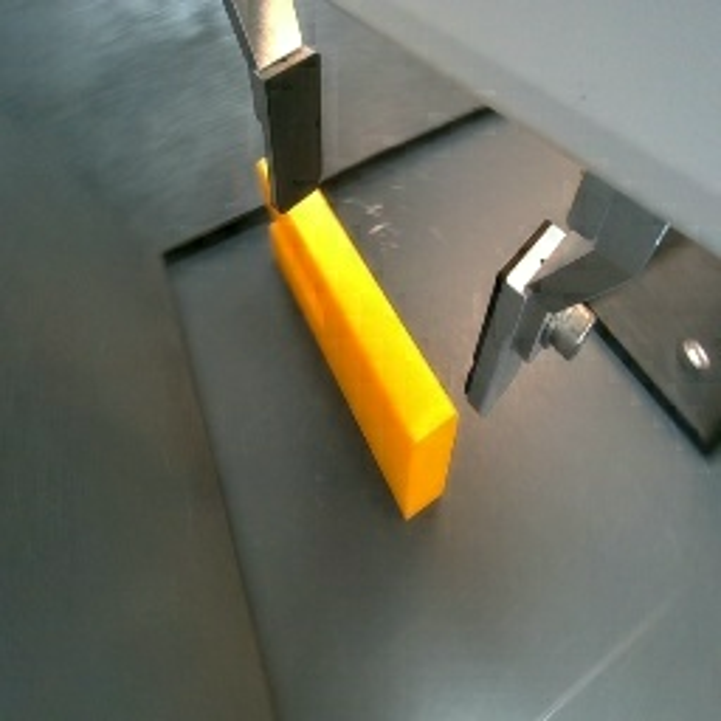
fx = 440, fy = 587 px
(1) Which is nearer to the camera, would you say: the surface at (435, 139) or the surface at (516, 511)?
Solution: The surface at (516, 511).
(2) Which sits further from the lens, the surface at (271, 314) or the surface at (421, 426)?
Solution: The surface at (271, 314).
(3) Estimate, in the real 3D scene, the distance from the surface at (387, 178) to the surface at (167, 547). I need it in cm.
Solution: Around 22.9 cm.
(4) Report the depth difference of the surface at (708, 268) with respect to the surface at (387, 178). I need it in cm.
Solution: Around -6.1 cm.
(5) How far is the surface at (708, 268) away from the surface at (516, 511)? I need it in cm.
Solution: Around 16.6 cm.
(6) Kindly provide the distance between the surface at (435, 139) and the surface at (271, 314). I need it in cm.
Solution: Around 16.8 cm.
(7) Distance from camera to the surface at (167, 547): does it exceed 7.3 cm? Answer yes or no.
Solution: Yes.
